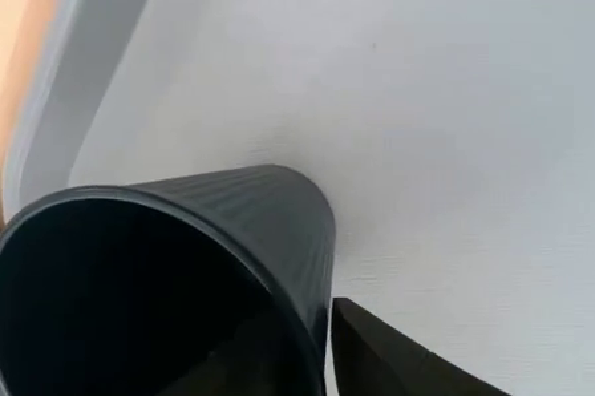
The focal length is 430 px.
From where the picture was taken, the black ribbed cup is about 0.132m away.
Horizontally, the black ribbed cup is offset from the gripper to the left.
